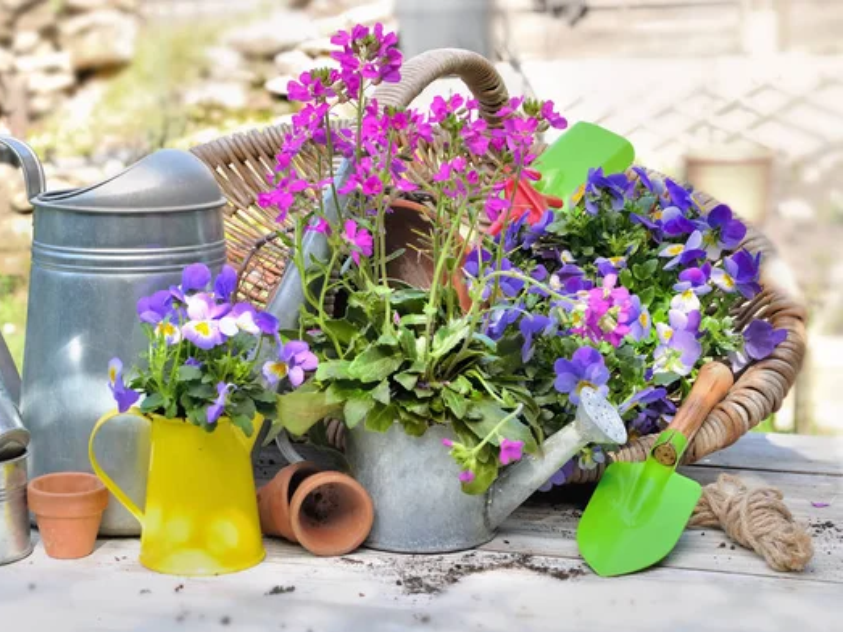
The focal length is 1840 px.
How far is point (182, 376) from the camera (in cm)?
120.3
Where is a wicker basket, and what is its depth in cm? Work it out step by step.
Location: (492, 92)
Edges: (202, 145), (797, 373)
Span in the image = sqrt((797 - 202)^2 + (373 - 145)^2) = 637 px
Actual span ≈ 54.4 cm
Distance = focal length * actual span / span in the image = 1840 * 54.4 / 637 = 157.1 cm
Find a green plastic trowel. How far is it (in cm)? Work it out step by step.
Location: (648, 490)
Edges: (600, 574), (724, 365)
Span in the image = sqrt((724 - 600)^2 + (574 - 365)^2) = 243 px
Actual span ≈ 17.0 cm
Distance = focal length * actual span / span in the image = 1840 * 17.0 / 243 = 128.7 cm
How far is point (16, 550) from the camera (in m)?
1.264
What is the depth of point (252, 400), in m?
1.222
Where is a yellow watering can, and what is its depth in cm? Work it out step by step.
Location: (195, 497)
Edges: (163, 416), (224, 573)
Span in the image = sqrt((224 - 163)^2 + (573 - 416)^2) = 168 px
Actual span ≈ 11.3 cm
Distance = focal length * actual span / span in the image = 1840 * 11.3 / 168 = 123.8 cm
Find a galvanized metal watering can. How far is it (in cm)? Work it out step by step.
Location: (91, 297)
Edges: (103, 181), (103, 532)
Span in the image = 532 - 181 = 351 px
Actual span ≈ 24.5 cm
Distance = focal length * actual span / span in the image = 1840 * 24.5 / 351 = 128.4 cm
